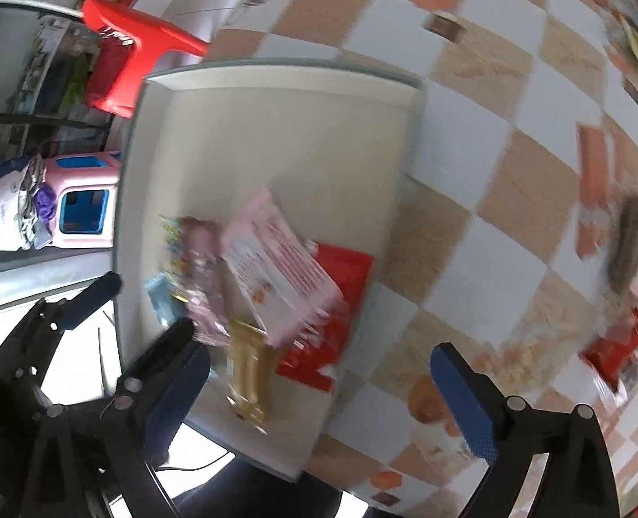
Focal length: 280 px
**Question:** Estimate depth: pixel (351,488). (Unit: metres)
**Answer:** Approximately 0.197 m

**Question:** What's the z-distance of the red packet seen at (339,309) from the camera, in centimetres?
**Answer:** Approximately 15.7 cm

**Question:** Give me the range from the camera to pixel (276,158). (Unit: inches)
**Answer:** Approximately 6.7 in

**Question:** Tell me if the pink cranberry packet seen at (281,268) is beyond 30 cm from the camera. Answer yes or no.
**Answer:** No

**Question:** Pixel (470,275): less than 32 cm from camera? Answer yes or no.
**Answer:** Yes

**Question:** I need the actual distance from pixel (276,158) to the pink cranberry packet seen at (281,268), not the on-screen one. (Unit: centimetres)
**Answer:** Approximately 7.1 cm

